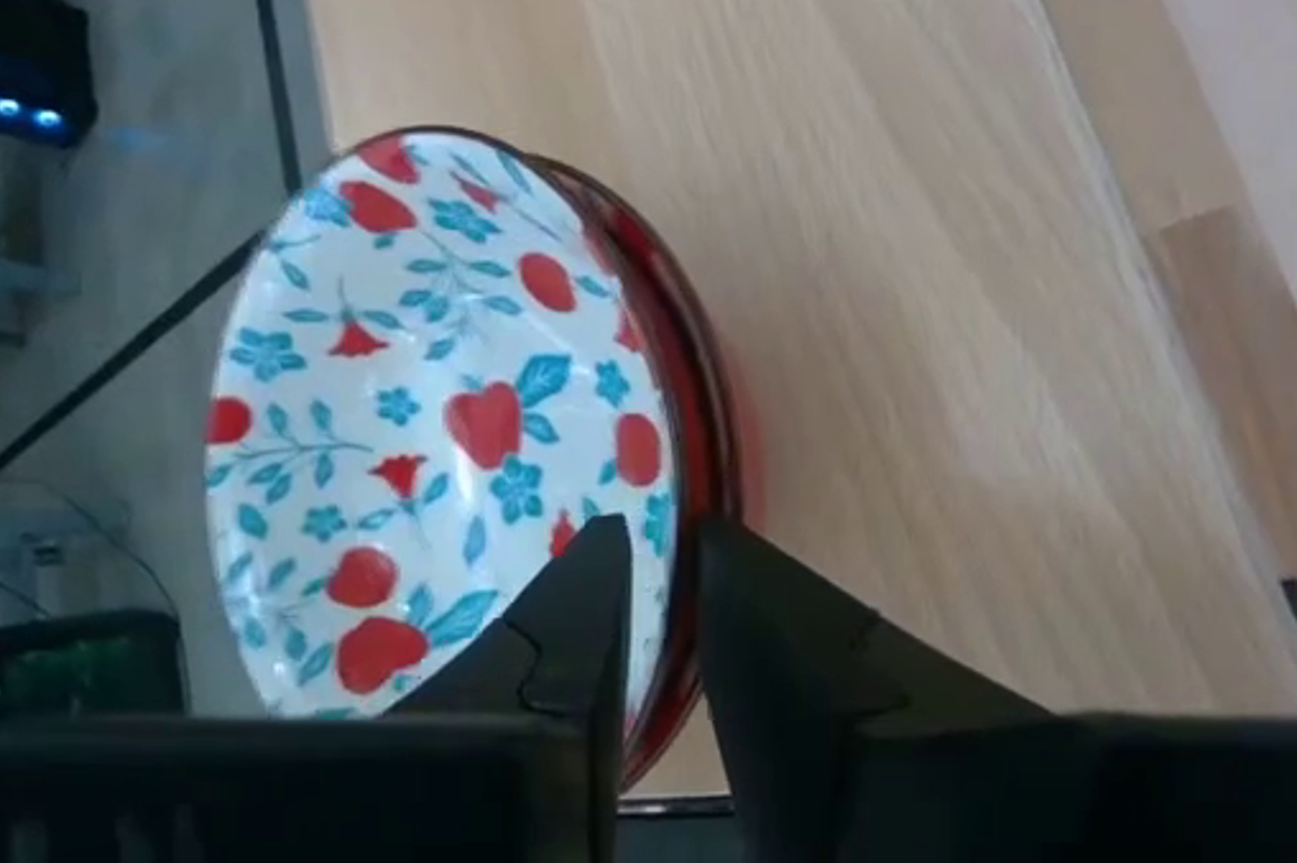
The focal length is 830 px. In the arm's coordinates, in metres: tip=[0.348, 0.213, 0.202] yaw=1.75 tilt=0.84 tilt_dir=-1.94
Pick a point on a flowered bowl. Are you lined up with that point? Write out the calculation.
Flowered bowl: pixel (440, 420)
Going straight down, the gripper lands at: (873, 524)
Gap right in the picture ≈ -0.061 m
Gap up in the picture ≈ 0.020 m
Picture right, in the arm's axes = (cos(yaw), sin(yaw)) = (cos(1.75), sin(1.75)) = (-0.178, 0.984)
Picture up, in the arm's axes = (-sin(yaw), cos(yaw)) = (-0.984, -0.178)
Move = gap right · picture right + gap up · picture up = -0.061 · (-0.178, 0.984) + 0.020 · (-0.984, -0.178) = (-0.009, -0.064) m
Target = tip + move = (0.348, 0.213) + (-0.009, -0.064) = (0.339, 0.149) m
Length of the move = √((-0.009)² + (-0.064)²) = 0.065 m
Lined up (within 0.02 m)? 0.065 ≥ 0.02, so no
